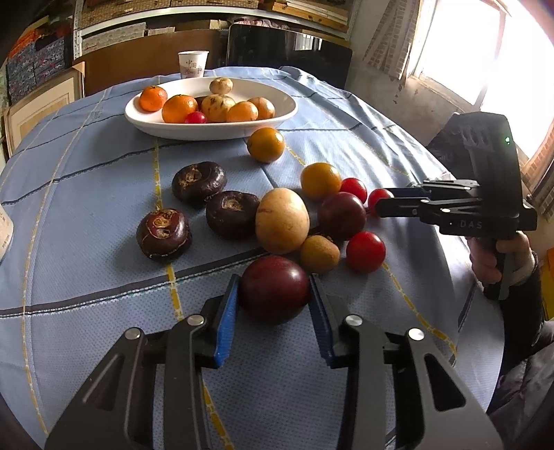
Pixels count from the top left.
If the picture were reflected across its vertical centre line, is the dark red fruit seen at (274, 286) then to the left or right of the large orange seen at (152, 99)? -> Left
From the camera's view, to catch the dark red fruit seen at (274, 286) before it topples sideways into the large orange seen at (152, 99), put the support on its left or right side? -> Left
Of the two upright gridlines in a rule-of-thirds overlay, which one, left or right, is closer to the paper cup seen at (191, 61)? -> Left
